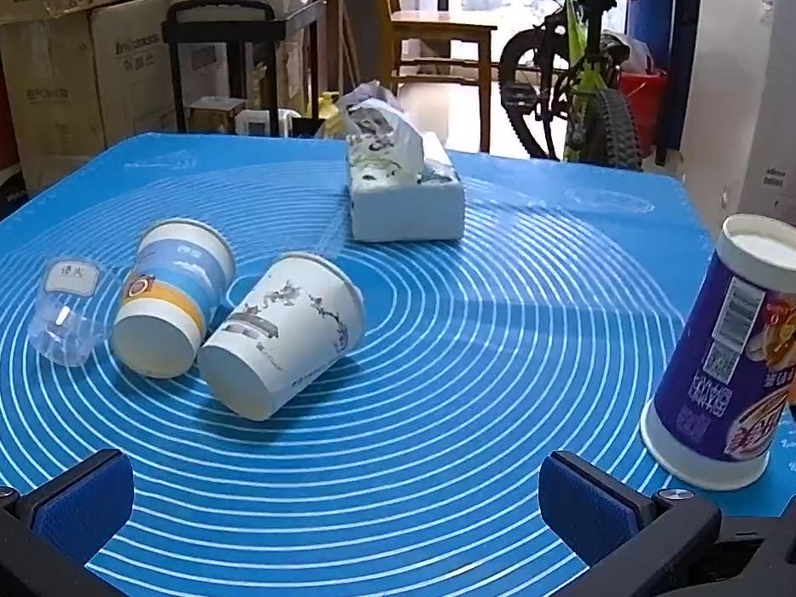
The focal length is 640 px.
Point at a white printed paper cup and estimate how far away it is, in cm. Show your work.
Position in the image: (302, 315)
Edges: (219, 399), (344, 274)
Size in pixels = √((344 − 219)² + (399 − 274)²) = 177 px
True size ≈ 9.6 cm
Depth = focal length × true size ÷ size in pixels = 640 × 9.6 ÷ 177 = 34.7 cm
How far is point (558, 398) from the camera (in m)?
0.349
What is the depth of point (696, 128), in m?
1.630
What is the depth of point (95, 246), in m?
0.524
